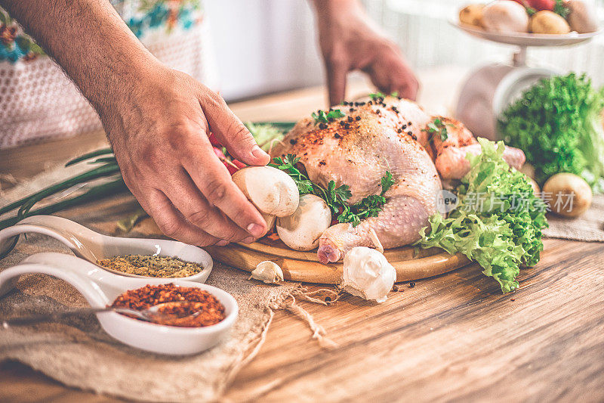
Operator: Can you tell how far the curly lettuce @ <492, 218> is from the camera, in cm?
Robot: 77.3cm.
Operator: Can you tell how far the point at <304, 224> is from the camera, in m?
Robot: I'd estimate 0.748m.
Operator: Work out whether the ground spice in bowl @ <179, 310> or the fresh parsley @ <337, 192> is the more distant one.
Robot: The fresh parsley lies farther out.
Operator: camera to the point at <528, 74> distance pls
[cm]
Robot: Around 100.6cm.
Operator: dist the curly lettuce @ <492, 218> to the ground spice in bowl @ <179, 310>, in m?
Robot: I get 0.335m.
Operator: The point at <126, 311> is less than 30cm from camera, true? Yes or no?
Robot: no
